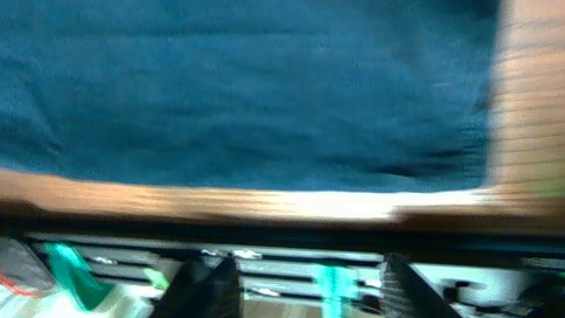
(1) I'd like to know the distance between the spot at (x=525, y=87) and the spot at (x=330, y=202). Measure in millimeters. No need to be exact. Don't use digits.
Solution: One hundred twenty-six millimetres.
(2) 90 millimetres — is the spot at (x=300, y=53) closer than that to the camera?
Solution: No.
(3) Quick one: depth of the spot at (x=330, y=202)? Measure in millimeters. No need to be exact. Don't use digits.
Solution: Two hundred thirty-nine millimetres.
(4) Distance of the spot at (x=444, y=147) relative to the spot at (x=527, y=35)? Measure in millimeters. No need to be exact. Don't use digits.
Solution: Sixty-three millimetres.
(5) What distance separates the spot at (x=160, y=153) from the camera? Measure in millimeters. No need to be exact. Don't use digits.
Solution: Two hundred thirty-eight millimetres.
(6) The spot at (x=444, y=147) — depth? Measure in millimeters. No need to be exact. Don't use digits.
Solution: One hundred eighty-seven millimetres.
